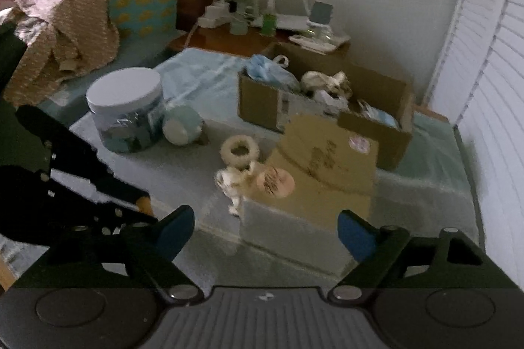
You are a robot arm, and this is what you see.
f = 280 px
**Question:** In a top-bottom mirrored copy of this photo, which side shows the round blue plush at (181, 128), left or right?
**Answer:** Left

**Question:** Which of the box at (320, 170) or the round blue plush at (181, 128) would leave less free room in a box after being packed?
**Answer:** The box

